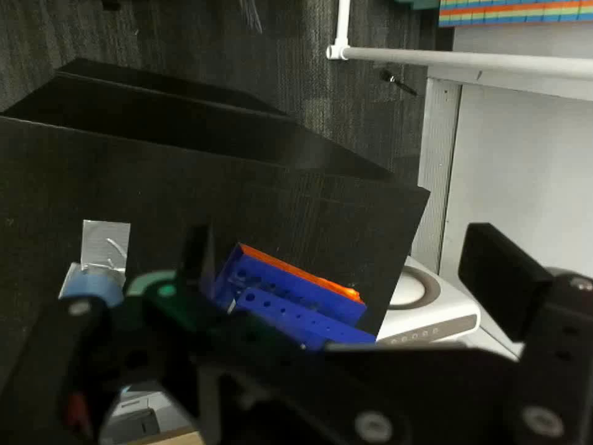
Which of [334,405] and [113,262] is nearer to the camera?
[334,405]

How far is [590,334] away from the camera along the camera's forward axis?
93mm

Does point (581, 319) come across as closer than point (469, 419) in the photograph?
No

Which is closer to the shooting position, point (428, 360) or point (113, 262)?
point (428, 360)

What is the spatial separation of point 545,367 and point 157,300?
0.265 feet

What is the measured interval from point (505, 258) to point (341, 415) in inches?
3.59

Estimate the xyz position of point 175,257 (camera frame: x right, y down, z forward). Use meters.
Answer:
(-0.133, 0.038, 0.488)

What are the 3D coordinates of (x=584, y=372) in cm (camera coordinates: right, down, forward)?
(5.0, 2.6, 8.3)

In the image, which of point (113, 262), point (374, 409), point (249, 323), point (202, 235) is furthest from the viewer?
point (113, 262)

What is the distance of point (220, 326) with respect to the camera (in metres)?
0.09

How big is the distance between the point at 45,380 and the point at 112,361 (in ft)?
0.09

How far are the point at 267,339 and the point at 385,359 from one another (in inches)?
0.96

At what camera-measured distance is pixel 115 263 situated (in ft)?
1.55

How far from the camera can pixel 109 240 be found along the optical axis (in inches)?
18.23

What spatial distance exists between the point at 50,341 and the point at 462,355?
0.08 meters

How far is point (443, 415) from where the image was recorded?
0.08 meters

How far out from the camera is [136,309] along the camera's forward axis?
4.33 inches

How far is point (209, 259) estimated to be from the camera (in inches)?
5.39

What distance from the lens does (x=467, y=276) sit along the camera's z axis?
162mm

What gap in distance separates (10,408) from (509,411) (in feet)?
0.26

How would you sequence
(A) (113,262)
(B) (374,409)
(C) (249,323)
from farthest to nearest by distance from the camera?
(A) (113,262), (C) (249,323), (B) (374,409)

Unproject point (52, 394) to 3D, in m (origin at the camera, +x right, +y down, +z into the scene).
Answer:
(-0.043, 0.030, 0.077)

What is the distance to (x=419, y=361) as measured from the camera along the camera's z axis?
3.64 inches
